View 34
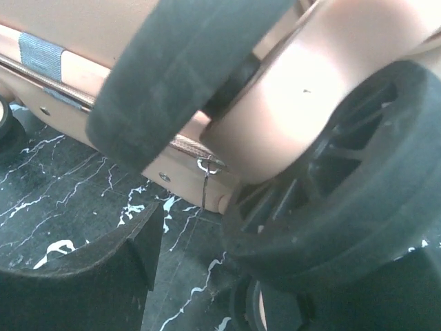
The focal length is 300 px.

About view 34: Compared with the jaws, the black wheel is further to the left in the image.
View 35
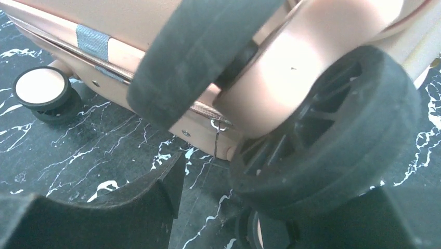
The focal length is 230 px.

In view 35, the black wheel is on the left.
